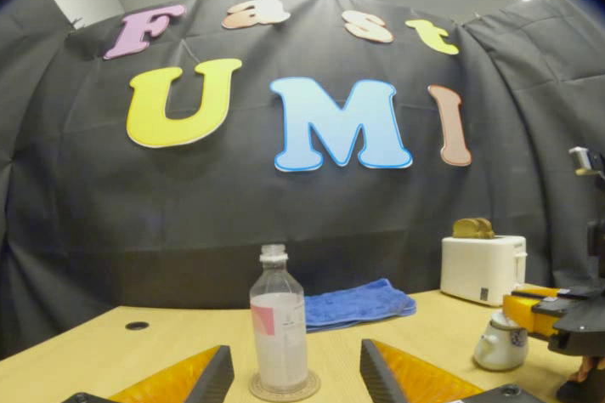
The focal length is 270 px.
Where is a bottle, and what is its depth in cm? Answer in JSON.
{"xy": [278, 313], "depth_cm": 28.0}
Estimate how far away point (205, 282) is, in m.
0.657
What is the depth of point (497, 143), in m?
0.697
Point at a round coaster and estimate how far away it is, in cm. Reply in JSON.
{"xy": [263, 394], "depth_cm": 28.6}
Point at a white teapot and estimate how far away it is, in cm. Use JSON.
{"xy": [501, 351], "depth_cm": 22.5}
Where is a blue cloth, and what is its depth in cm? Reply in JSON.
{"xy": [369, 303], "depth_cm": 56.1}
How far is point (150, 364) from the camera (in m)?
0.362
